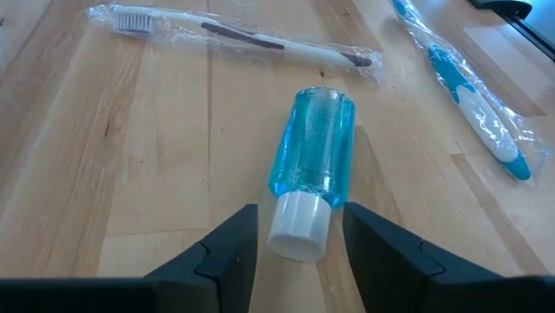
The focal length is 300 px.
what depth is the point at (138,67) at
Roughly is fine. 19 cm
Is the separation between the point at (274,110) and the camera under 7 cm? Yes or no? no
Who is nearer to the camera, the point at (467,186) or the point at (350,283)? the point at (350,283)
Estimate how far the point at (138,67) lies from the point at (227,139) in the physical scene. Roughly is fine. 9 cm
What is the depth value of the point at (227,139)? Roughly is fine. 16 cm
